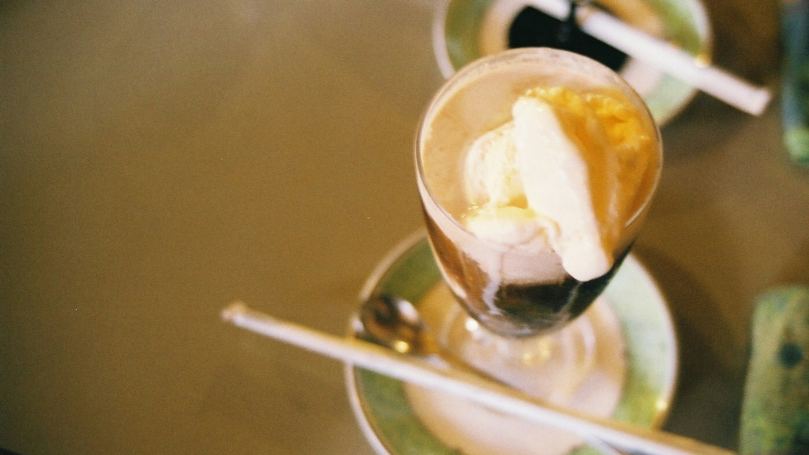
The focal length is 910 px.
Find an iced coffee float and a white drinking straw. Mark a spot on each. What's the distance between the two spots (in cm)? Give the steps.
Iced coffee float: at (534, 185), depth ~ 28.0 cm
White drinking straw: at (490, 392), depth ~ 35.1 cm
Gap in the image plane ~ 7.8 cm
Depth gap = 35.1 - 28.0 = 7.1 cm
Total distance = sqrt(gap in the image plane**2 + depth gap**2) = sqrt(7.8**2 + 7.1**2) = 10.5 cm
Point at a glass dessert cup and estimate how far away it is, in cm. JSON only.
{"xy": [508, 274], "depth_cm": 30.3}
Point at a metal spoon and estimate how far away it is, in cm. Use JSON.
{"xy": [419, 342], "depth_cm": 37.9}
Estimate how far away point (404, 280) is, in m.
0.392
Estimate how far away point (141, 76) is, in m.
0.449
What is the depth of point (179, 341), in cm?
37.9
